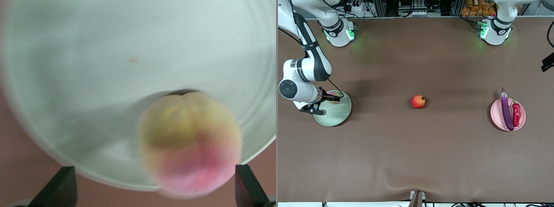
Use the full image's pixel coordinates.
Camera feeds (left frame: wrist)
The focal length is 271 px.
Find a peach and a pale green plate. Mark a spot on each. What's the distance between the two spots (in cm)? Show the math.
Peach: pixel (189, 144), depth ~ 18.4 cm
Pale green plate: pixel (123, 9), depth ~ 19.6 cm
Offset in the image plane ~ 10.6 cm
Depth offset = 19.6 - 18.4 = 1.2 cm
Straight-line distance = sqrt(offset in the image plane**2 + depth offset**2) = sqrt(10.6**2 + 1.2**2) = 10.7 cm
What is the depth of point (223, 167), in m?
0.190
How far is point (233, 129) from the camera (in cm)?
20.4
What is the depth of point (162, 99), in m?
0.222
